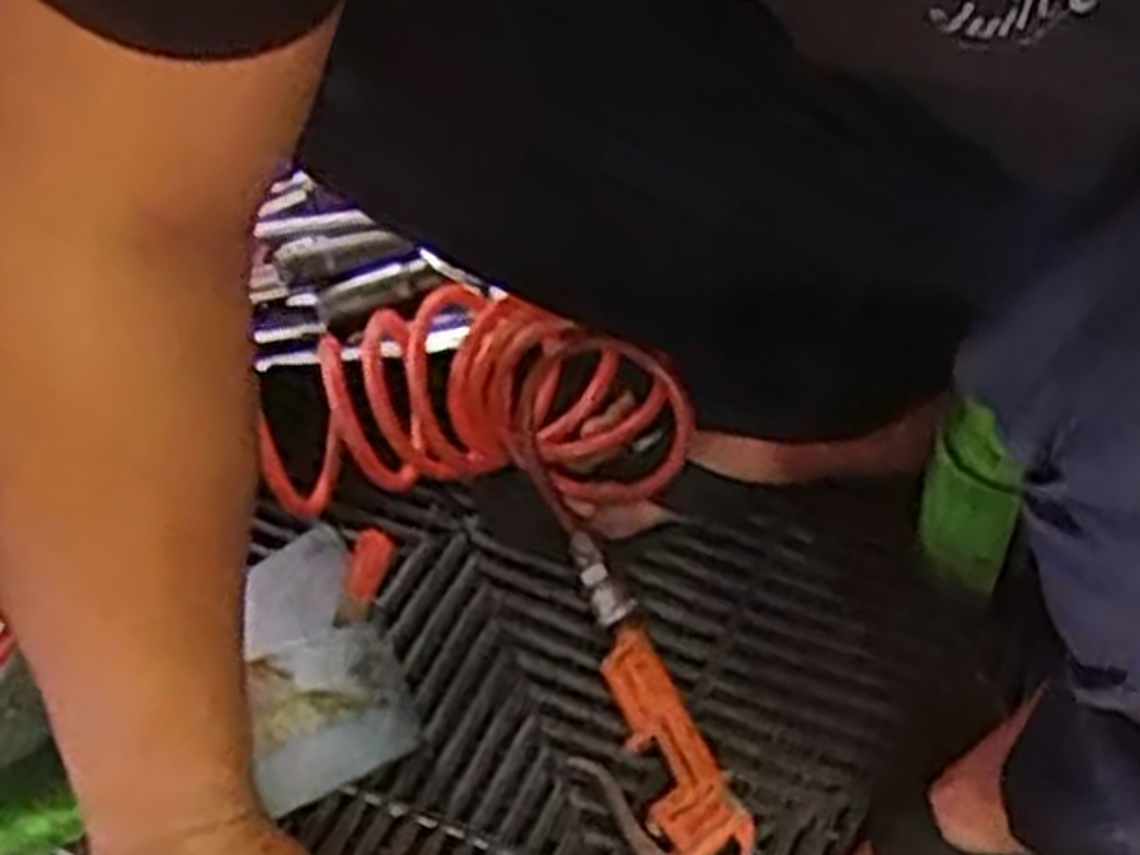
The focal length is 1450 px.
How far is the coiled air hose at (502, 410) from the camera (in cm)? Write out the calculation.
Edge pixels: (259, 429), (688, 457)
Real size ≈ 20.5 cm
Apparent size = √((688 − 259)² + (457 − 429)²) = 430 px
Distance = focal length × real size / apparent size = 1450 × 20.5 / 430 = 69.1 cm
